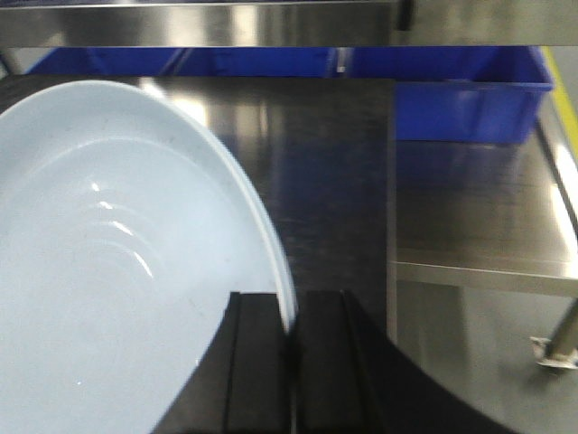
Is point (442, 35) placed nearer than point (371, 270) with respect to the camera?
No

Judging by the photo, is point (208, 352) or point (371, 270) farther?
point (371, 270)

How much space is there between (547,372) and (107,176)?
1.165 m

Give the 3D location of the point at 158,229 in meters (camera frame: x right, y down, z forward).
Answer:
(-0.049, 0.010, 0.172)

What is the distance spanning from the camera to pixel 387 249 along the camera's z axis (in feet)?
1.140

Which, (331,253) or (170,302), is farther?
(331,253)

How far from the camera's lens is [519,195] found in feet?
3.175

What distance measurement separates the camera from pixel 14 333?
0.184 meters

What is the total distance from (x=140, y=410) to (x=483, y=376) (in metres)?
1.092

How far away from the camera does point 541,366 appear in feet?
3.471

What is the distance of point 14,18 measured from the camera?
0.601 m

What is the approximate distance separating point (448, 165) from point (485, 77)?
27.9cm

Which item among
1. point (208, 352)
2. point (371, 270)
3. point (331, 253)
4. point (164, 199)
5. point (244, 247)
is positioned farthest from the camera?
point (331, 253)

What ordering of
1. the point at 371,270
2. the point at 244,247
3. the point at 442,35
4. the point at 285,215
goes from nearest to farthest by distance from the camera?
the point at 244,247 → the point at 371,270 → the point at 285,215 → the point at 442,35

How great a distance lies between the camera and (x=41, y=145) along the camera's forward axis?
187 millimetres

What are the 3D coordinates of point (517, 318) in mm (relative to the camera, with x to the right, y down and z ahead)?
(579, 295, 1153)

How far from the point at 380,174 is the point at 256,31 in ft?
0.821

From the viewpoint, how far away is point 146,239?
17.3cm

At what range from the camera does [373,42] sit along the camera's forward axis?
1.743ft

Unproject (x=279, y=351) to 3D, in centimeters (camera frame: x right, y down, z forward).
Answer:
(-0.2, 3.0, 9.2)

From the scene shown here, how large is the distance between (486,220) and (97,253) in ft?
2.914

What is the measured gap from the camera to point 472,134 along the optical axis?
110.3cm

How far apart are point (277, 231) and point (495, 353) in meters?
0.937
